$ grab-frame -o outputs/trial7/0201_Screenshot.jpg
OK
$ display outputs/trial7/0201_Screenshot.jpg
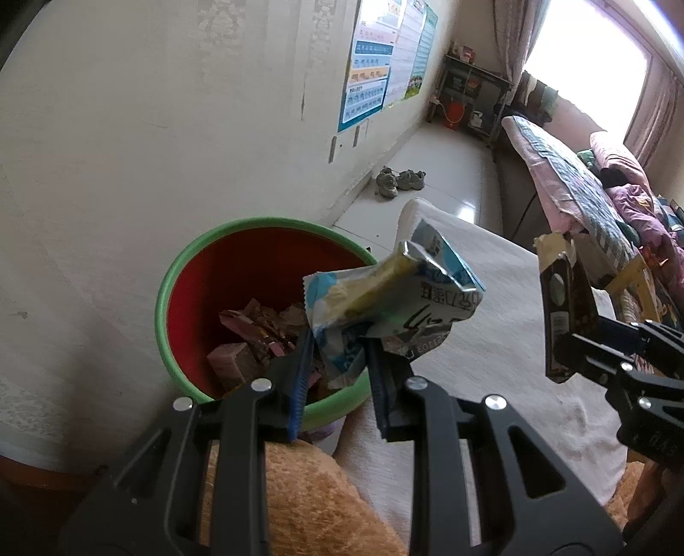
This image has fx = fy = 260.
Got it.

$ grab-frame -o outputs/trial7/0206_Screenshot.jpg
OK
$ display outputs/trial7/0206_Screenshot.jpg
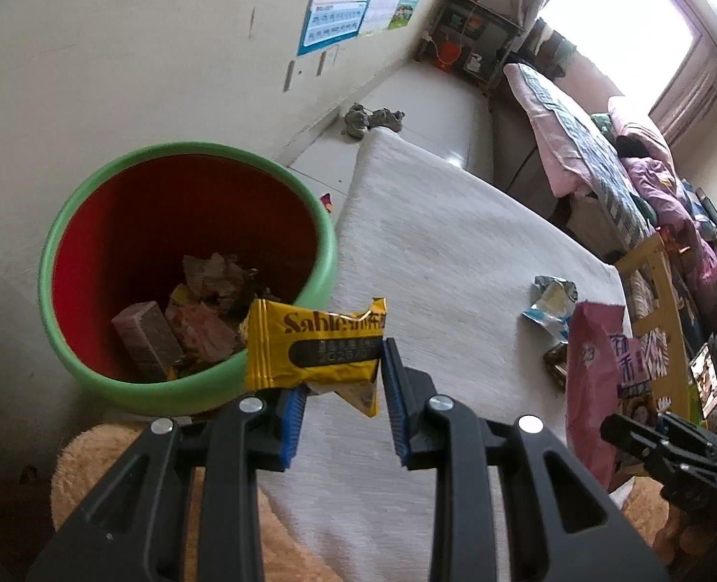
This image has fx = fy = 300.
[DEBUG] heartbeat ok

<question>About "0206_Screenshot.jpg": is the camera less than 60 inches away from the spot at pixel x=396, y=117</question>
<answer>yep</answer>
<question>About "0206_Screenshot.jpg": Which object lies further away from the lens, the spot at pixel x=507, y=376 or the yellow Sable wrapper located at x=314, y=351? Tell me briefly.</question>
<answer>Probably the spot at pixel x=507, y=376.</answer>
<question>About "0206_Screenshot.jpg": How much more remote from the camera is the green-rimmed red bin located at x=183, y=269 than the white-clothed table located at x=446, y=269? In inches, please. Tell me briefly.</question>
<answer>Around 2.0 inches deeper.</answer>
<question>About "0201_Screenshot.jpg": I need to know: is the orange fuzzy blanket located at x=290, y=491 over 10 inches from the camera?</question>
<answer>nope</answer>
